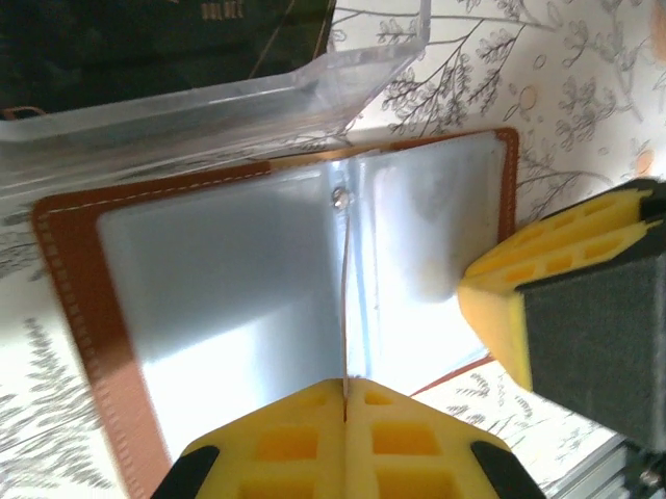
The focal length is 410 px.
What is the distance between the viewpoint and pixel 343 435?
0.066m

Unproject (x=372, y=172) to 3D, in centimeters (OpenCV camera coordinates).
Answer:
(1.2, -2.6, 13.3)

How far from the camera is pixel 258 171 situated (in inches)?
4.65

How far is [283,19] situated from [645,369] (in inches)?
4.71

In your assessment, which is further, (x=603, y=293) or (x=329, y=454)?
(x=603, y=293)

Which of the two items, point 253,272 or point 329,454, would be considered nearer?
point 329,454

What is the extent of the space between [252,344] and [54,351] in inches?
2.12

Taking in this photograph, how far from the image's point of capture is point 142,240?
4.29 inches

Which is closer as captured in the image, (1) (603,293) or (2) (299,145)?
(1) (603,293)

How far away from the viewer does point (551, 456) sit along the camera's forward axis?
0.810 ft

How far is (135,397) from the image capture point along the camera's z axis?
0.120m

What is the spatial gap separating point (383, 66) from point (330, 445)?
72 millimetres

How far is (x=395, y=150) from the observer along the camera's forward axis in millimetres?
136

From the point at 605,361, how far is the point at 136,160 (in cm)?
13.5

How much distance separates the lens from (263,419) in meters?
0.071

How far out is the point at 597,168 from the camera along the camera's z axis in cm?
18.9

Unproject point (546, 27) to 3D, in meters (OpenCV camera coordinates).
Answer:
(0.080, -0.085, 0.152)

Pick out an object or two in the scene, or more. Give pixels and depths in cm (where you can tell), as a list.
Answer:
- thin credit card (342, 291): 13.6 cm
- clear plastic tray (208, 114)
